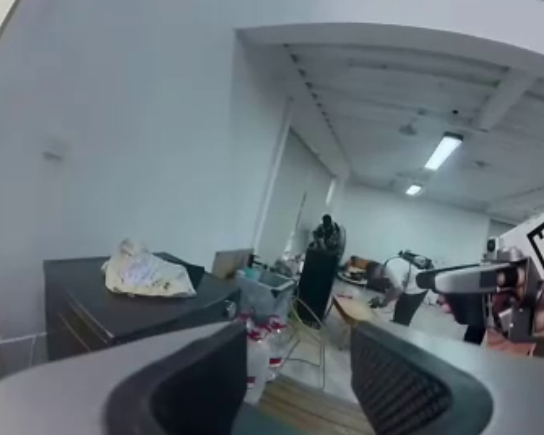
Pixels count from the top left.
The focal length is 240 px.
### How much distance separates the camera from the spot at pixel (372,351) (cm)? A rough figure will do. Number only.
9

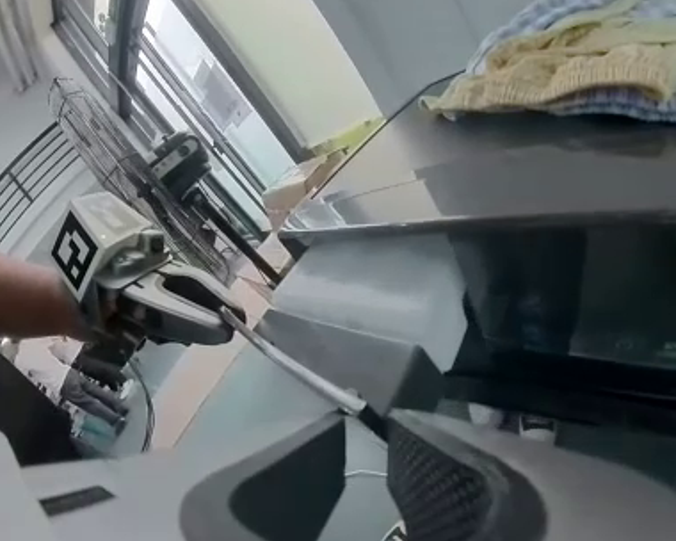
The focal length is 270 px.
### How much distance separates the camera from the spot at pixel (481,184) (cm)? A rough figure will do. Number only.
13

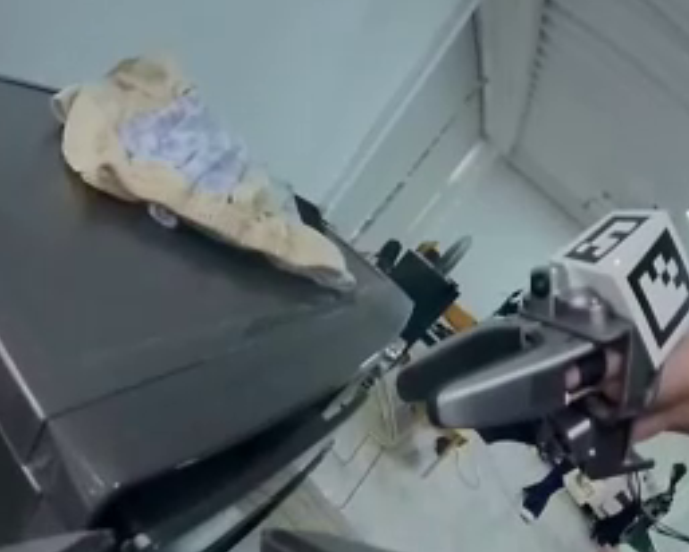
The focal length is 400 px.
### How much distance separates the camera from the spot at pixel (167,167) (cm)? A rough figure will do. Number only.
29

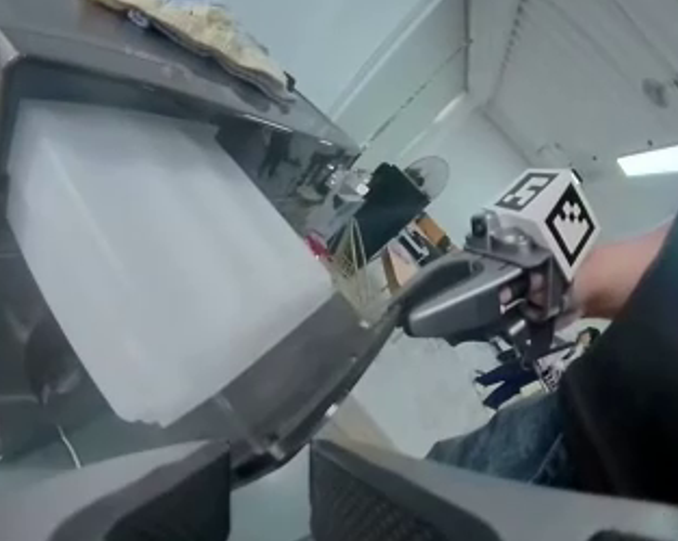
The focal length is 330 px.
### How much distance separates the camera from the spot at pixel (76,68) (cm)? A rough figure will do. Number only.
12

